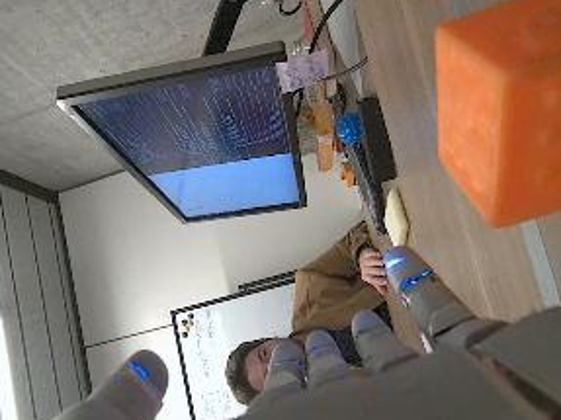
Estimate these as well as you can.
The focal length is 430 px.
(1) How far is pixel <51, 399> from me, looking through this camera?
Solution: 192.1 cm
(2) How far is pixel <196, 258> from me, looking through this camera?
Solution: 230.1 cm
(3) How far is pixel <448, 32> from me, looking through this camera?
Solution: 17.3 cm
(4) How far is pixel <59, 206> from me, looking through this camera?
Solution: 248.1 cm
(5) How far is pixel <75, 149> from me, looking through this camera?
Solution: 208.7 cm
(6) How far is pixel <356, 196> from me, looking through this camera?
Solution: 227.0 cm
